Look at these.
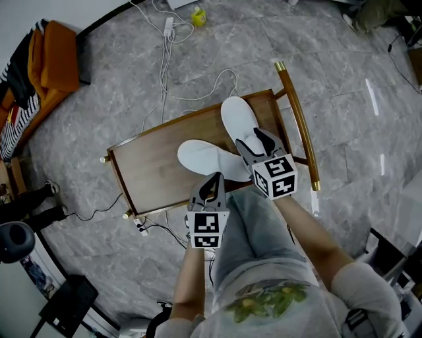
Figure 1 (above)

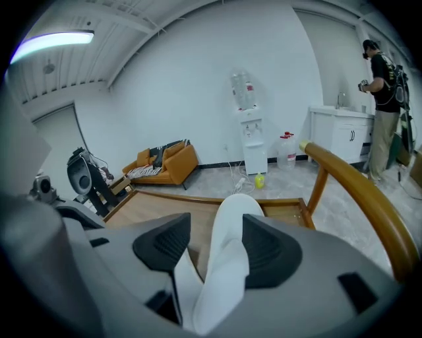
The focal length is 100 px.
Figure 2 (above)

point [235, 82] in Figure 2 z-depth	91.2 centimetres
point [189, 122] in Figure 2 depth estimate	153.9 centimetres
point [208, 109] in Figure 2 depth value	135.0 centimetres
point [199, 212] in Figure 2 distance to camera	25.0 centimetres
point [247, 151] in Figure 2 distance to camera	122.0 centimetres
